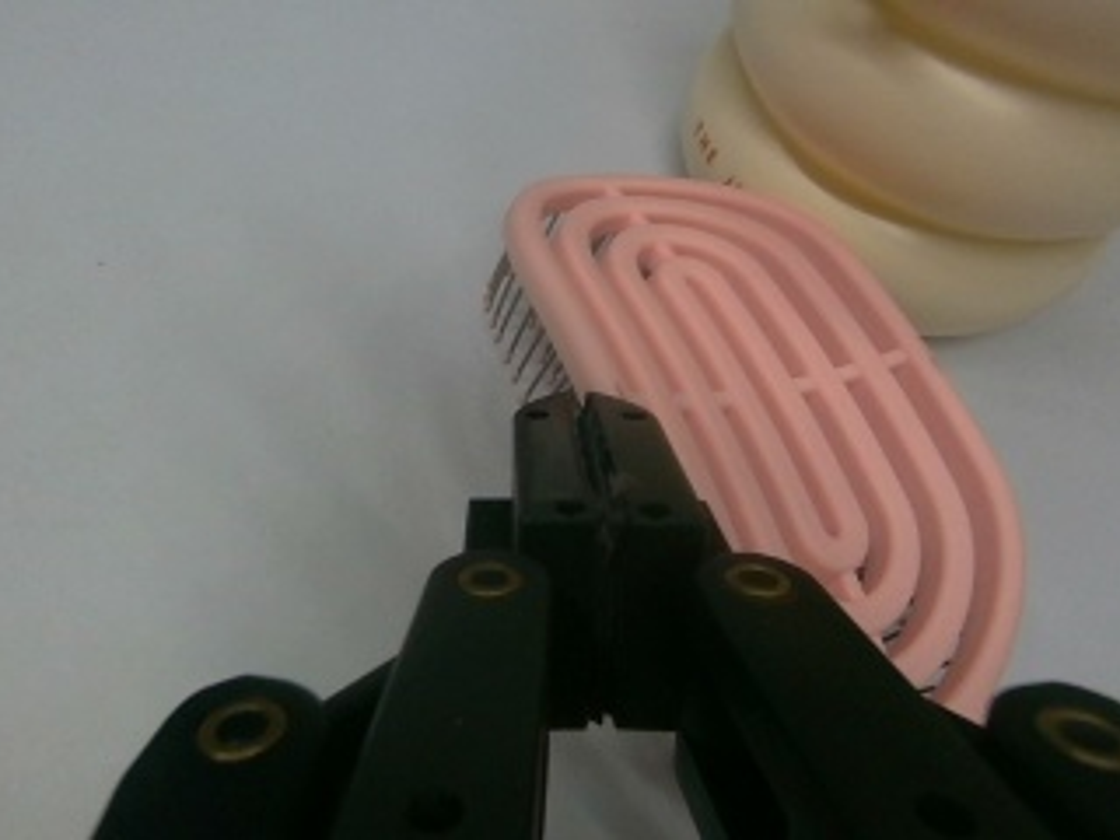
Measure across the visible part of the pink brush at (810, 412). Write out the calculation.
Physical size ≈ 10.0 cm
Edges: (525, 193), (1019, 573)
Apparent size = sqrt((1019 - 525)^2 + (573 - 193)^2) = 623 px
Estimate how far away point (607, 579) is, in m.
0.077
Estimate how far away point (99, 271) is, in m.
0.159
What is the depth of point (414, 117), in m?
0.194
